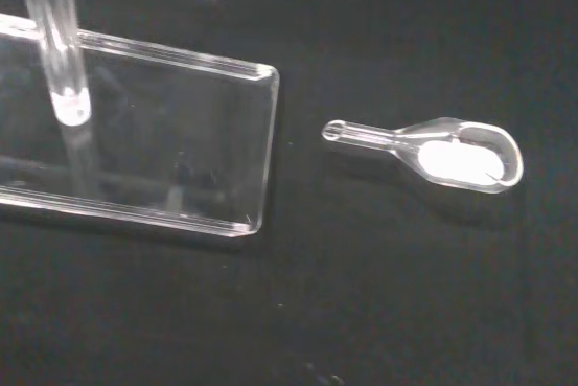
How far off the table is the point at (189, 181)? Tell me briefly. Measured up from the table, the point at (189, 181) is at 0.000 m.
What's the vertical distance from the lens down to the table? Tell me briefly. The lens's height over the table is 0.299 m.
